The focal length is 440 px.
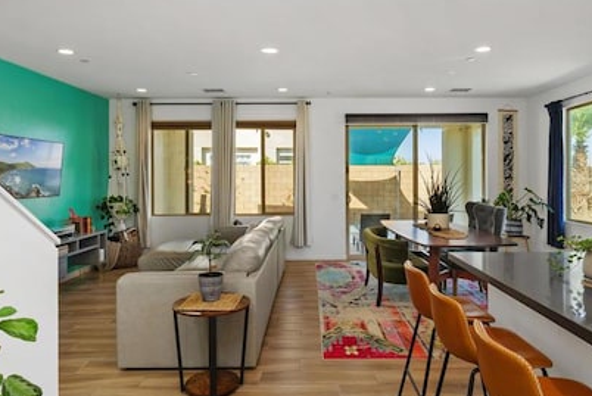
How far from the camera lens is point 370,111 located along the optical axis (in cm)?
692

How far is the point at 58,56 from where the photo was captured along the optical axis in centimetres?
450

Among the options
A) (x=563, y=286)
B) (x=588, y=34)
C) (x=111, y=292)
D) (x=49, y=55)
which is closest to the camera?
(x=563, y=286)

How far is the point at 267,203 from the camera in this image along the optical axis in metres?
7.22

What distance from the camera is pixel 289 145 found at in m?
7.08

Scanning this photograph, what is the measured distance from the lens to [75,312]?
4.63 metres

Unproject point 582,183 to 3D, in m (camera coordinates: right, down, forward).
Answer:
(3.81, -0.21, 5.67)

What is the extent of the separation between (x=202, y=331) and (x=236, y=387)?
0.47m

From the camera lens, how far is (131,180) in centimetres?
718

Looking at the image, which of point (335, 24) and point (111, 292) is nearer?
point (335, 24)

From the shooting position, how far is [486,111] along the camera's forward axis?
682 cm

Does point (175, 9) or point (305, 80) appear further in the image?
point (305, 80)

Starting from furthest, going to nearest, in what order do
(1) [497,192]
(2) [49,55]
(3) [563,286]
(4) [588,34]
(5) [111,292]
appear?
(1) [497,192] > (5) [111,292] > (2) [49,55] > (4) [588,34] > (3) [563,286]

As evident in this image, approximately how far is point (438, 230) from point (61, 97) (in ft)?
16.4

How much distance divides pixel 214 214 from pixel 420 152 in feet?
11.3

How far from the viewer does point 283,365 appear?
10.9 ft

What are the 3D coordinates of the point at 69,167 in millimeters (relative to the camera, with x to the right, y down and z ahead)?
(-3030, -442, 6036)

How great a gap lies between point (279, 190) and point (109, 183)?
2688mm

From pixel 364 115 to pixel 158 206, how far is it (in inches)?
144

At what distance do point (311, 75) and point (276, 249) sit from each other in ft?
7.04

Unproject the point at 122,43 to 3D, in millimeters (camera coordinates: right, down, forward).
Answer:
(-1601, -1447, 4026)

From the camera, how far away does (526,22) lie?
3.31 metres

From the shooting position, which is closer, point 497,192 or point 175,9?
point 175,9
